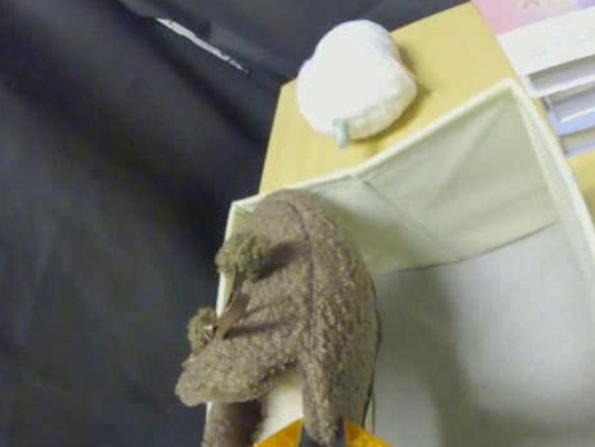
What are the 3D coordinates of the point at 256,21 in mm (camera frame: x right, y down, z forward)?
(-88, -462, 737)

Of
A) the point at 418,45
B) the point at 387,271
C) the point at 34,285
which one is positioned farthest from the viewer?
the point at 418,45

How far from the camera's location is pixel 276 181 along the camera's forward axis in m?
0.639

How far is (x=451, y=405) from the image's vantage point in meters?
0.274

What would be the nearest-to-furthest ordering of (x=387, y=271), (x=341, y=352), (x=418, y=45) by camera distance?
(x=341, y=352), (x=387, y=271), (x=418, y=45)

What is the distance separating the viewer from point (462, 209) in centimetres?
26.0

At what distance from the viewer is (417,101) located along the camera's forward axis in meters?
0.470

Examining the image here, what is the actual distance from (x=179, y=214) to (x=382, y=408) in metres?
0.473

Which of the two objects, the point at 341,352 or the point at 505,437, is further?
the point at 505,437

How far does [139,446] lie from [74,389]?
0.134 meters

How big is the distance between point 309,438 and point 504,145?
188 millimetres

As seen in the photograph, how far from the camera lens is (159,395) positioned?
0.533m

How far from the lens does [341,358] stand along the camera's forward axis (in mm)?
140

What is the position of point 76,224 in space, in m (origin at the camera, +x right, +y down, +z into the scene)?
(-0.305, -0.006, 0.521)

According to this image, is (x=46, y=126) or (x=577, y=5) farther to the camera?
(x=46, y=126)

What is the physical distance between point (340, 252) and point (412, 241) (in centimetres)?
15.0

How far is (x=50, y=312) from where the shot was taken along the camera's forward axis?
461 mm

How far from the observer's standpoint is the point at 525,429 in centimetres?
22.7

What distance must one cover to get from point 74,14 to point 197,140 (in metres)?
0.376

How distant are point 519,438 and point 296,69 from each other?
2.809ft

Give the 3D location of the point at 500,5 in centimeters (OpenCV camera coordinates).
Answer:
(17.9, -23.8, 30.4)

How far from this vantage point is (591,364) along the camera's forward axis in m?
0.218

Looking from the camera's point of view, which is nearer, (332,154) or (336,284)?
(336,284)
